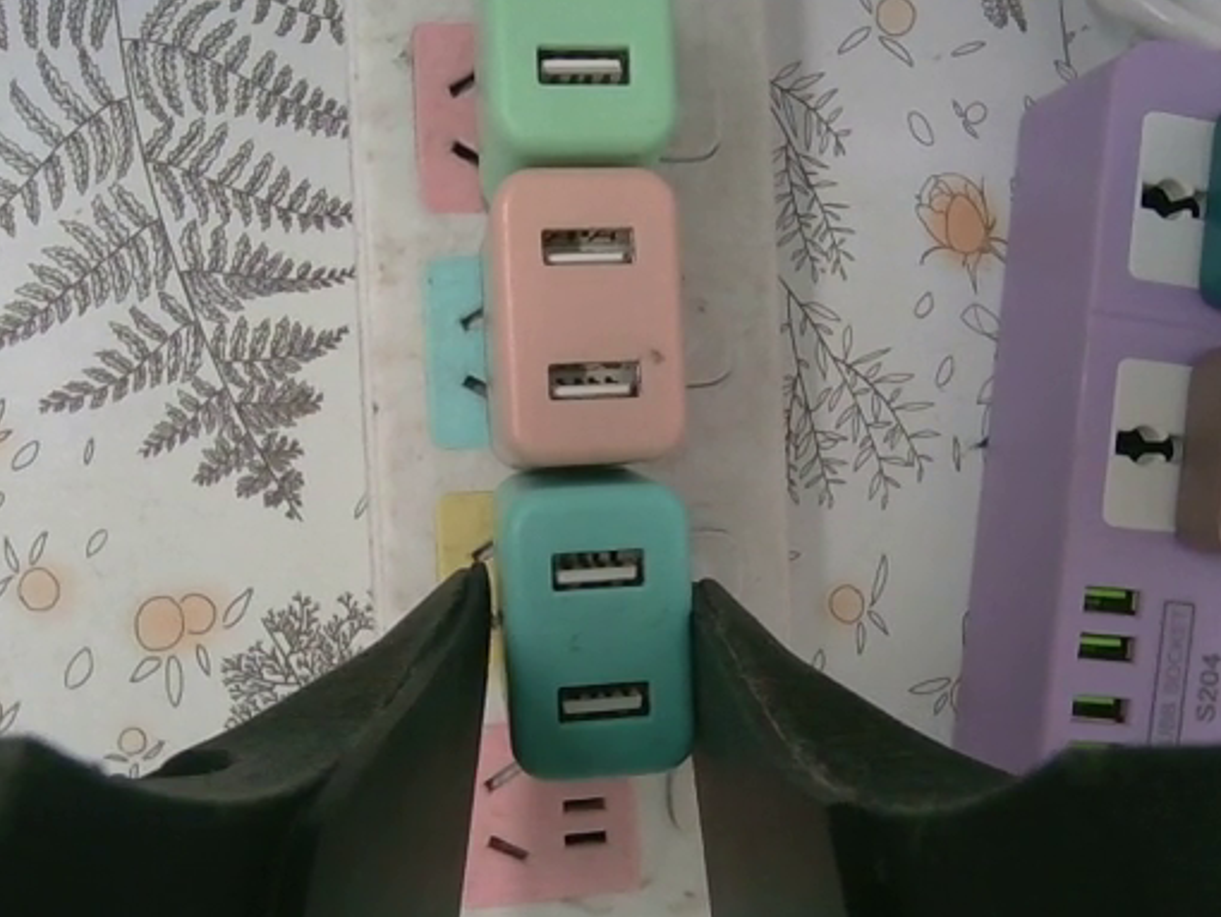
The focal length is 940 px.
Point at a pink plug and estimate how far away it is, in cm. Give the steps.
Location: (582, 322)
Edge pixels: (574, 169), (591, 463)
Span in the image = sqrt((591 - 574)^2 + (463 - 169)^2) = 294 px
Actual span: about 3.9 cm
Distance from the camera = focal length * actual span / span in the image = 940 * 3.9 / 294 = 12.5 cm
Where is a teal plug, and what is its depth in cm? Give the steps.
Location: (590, 638)
Edge pixels: (589, 470), (603, 776)
Span in the image = sqrt((603 - 589)^2 + (776 - 470)^2) = 306 px
Actual span: about 4.1 cm
Distance from the camera = focal length * actual span / span in the image = 940 * 4.1 / 306 = 12.6 cm
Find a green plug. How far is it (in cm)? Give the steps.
Location: (570, 29)
Edge pixels: (479, 51), (672, 43)
Span in the image = sqrt((672 - 479)^2 + (51 - 43)^2) = 193 px
Actual span: about 2.6 cm
Distance from the camera = focal length * actual span / span in the image = 940 * 2.6 / 193 = 12.7 cm
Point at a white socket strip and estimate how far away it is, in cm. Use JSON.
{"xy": [745, 386], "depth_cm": 17.6}
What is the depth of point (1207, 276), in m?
0.185
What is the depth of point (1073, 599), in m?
0.186
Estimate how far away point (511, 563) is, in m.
0.125
